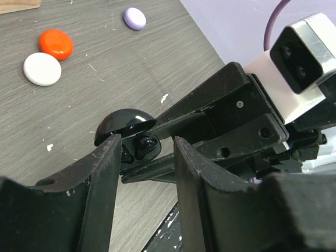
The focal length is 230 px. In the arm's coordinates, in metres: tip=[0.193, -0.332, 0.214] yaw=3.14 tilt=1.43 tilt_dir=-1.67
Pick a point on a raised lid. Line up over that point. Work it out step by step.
Raised lid: pixel (123, 122)
Spot straight below the gripper: (135, 146)
Error right in the picture ≈ -0.015 m
Error up in the picture ≈ 0.011 m
Picture right, in the arm's axes = (cos(yaw), sin(yaw)) = (cos(3.14), sin(3.14)) = (-1.000, 0.002)
Picture up, in the arm's axes = (-sin(yaw), cos(yaw)) = (-0.002, -1.000)
Move = error right × picture right + error up × picture up = -0.015 × (-1.000, 0.002) + 0.011 × (-0.002, -1.000) = (0.015, -0.011) m
Goal = tip + move = (0.193, -0.332) + (0.015, -0.011) = (0.208, -0.343) m
Distance to move = √(0.015² + (-0.011)²) = 0.019 m
Lined up before the move (within 0.02 m)? 0.019 < 0.02, so yes
